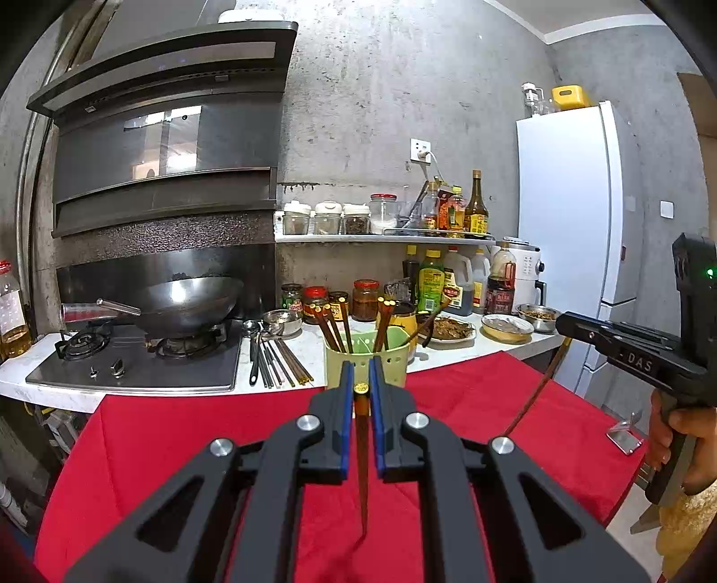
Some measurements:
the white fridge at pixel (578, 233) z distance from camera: 80.1 cm
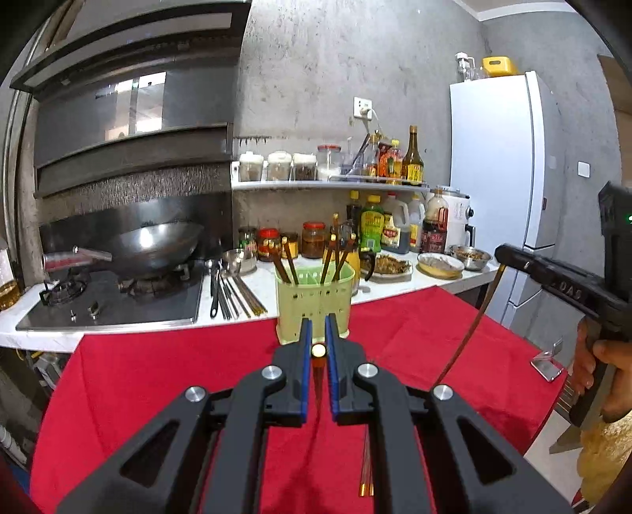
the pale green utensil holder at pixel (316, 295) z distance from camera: 41.2 cm
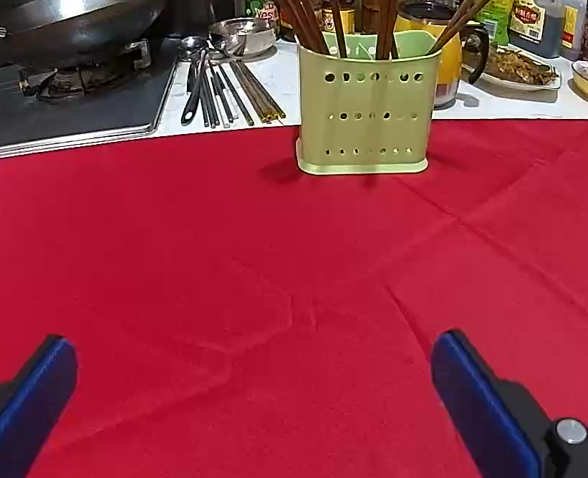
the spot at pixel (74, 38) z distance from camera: 50.4 cm
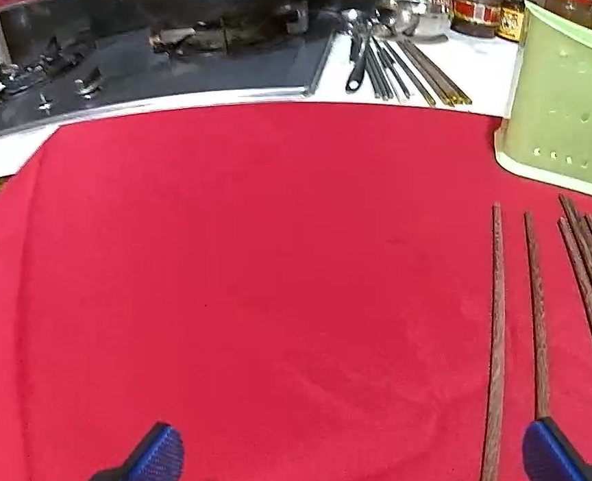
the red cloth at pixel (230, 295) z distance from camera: 23.5 cm
